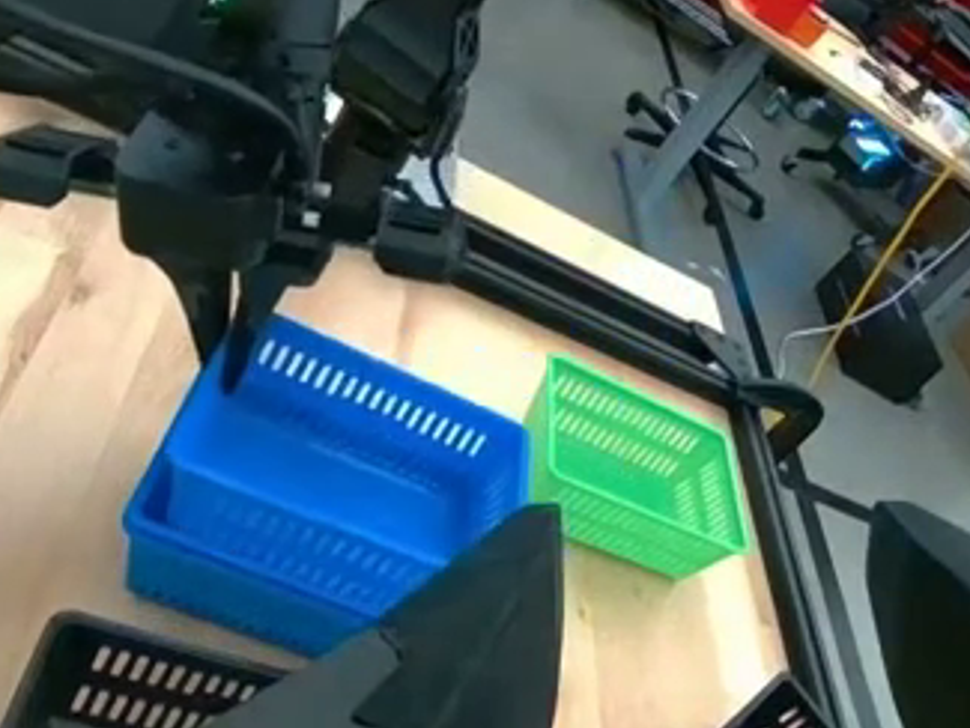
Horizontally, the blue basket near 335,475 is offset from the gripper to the left.
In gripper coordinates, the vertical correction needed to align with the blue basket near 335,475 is 17.3 cm down.
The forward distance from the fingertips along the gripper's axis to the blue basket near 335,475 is 36.1 cm.
